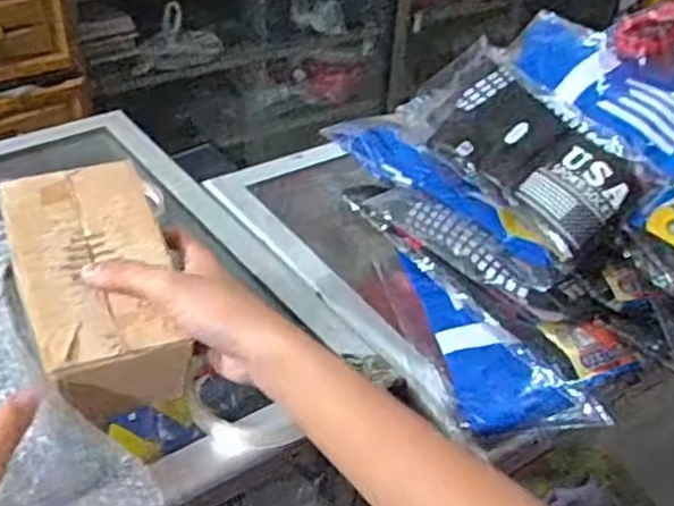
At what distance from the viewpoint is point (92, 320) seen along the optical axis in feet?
1.334

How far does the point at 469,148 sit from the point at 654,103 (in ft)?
0.473

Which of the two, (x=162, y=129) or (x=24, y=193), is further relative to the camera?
(x=162, y=129)

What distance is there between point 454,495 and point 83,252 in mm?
247

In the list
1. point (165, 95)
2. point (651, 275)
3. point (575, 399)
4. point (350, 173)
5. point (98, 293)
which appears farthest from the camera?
point (165, 95)

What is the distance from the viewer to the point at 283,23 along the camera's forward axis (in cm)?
211.1

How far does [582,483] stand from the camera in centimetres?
132.9

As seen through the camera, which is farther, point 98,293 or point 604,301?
point 604,301

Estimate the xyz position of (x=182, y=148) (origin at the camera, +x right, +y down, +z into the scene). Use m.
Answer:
(-0.416, -0.270, 2.019)

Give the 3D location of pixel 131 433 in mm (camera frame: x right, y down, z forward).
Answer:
(-146, 129, 512)

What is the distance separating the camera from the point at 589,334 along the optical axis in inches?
21.79

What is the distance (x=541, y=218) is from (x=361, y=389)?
0.774ft

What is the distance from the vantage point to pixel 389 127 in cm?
64.4

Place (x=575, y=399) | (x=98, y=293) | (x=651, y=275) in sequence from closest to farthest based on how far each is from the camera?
(x=98, y=293) → (x=575, y=399) → (x=651, y=275)

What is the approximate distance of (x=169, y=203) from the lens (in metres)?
0.644

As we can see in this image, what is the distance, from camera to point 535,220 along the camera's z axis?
22.01 inches

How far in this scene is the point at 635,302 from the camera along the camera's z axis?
54.3 cm

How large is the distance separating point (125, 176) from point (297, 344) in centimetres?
15.9

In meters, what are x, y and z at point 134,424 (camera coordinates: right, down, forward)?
(-0.145, 0.124, 0.517)

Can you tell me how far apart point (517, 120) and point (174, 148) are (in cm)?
153.3

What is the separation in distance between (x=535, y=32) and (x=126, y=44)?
54.76 inches

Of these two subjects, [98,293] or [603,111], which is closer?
[98,293]

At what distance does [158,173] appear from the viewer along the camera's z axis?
67.1 centimetres
